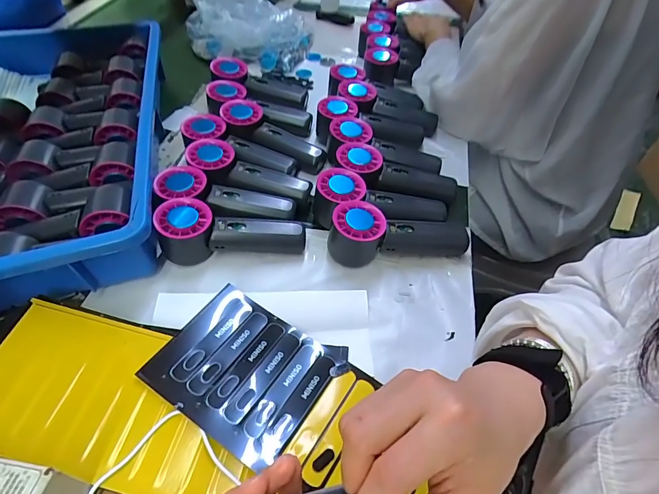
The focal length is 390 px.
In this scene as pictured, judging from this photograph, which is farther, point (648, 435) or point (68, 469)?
point (68, 469)

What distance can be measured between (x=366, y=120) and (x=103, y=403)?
45.2 cm

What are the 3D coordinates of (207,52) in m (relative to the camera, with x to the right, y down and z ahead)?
(-0.232, -0.369, 0.748)

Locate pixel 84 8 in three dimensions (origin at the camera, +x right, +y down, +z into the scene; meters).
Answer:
(-0.714, -0.695, 1.148)

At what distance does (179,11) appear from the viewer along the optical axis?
0.934 meters

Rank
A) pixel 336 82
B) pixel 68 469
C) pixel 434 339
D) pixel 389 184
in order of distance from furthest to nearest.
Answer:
pixel 336 82 > pixel 389 184 > pixel 434 339 > pixel 68 469

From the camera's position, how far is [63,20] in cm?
88.0

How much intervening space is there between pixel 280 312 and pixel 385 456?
22.8 cm

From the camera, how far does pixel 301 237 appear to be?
0.433 meters

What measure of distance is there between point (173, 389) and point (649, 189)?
5.817 ft

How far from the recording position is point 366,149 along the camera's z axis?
0.501 meters

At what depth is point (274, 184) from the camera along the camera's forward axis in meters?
0.478

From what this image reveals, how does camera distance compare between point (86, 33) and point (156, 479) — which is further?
point (86, 33)

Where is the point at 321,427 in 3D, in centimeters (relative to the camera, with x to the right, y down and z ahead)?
(-0.6, 14.4, 31.4)

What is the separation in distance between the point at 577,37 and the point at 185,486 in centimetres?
63.5

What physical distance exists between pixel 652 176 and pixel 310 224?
5.165 ft

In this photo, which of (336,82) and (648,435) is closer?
(648,435)

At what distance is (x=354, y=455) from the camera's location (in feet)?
0.610

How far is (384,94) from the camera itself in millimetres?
619

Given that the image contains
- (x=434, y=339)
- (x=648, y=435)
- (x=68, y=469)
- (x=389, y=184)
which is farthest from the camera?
(x=389, y=184)

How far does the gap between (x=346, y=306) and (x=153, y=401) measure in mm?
191

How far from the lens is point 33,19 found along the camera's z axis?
32.39 inches

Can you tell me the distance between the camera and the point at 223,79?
0.598m
